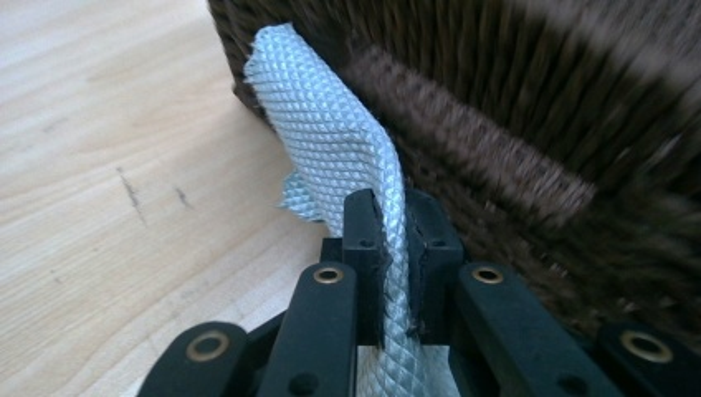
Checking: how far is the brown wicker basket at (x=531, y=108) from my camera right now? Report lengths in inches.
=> Approx. 3.2 in
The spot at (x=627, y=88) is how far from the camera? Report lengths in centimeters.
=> Approx. 6.5 cm
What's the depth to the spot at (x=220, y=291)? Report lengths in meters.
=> Approx. 0.157 m
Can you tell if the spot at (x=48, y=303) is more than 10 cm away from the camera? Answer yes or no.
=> Yes
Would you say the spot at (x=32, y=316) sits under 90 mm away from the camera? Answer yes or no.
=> No
